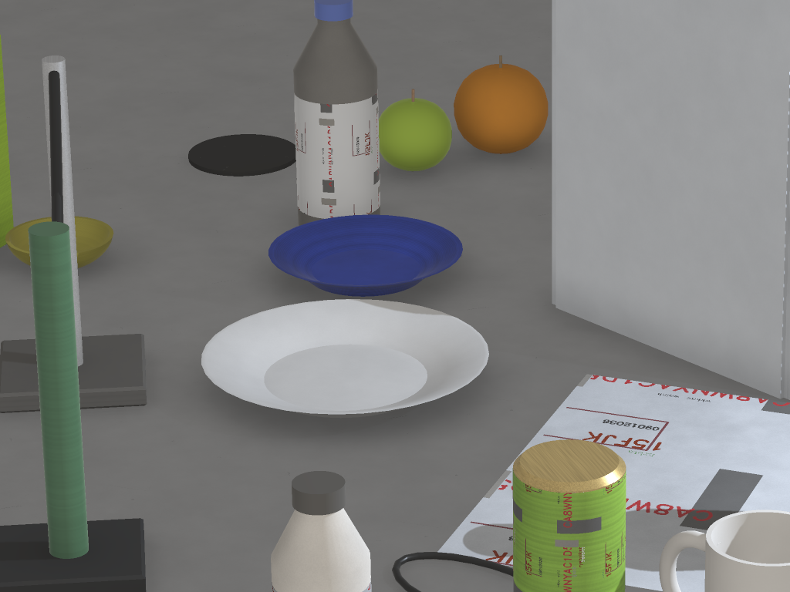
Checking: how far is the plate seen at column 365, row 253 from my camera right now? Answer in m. 2.54 m
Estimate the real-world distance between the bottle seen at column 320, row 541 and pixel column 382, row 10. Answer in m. 1.37 m
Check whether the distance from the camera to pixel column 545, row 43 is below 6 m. Yes
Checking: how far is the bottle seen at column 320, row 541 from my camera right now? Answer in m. 1.82 m
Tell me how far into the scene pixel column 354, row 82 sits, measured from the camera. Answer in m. 2.54 m
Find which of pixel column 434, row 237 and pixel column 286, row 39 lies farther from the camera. Pixel column 286, row 39
